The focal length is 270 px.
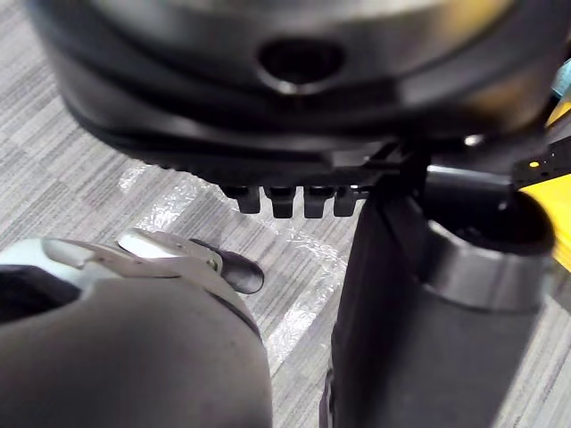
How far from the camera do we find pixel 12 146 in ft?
1.766

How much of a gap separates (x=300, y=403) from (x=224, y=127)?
669mm

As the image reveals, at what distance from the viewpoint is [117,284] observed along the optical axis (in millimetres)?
101

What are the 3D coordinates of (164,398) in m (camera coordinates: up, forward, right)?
(-0.048, 0.078, -0.039)

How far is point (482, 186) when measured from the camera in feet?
0.158

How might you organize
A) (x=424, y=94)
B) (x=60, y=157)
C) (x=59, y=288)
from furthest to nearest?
(x=60, y=157), (x=59, y=288), (x=424, y=94)

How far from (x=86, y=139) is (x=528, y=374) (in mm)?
1172

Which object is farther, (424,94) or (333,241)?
(333,241)

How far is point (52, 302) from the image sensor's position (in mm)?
81

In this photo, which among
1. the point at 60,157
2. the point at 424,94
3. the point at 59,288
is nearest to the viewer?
the point at 424,94

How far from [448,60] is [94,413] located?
0.331 feet

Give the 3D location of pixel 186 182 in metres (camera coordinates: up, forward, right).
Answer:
(0.105, 0.571, -0.238)

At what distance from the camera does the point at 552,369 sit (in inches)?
26.90

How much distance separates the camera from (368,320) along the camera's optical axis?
5.5cm

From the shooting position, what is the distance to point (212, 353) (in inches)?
4.17

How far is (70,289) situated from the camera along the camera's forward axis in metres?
0.090

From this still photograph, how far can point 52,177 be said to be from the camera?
0.539m

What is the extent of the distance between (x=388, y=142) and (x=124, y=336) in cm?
9.3

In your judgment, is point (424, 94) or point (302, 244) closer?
point (424, 94)

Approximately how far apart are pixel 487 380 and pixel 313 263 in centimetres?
56.0

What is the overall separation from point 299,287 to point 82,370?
1.774 ft

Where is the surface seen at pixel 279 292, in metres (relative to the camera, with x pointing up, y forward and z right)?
(-0.135, 0.592, -0.041)
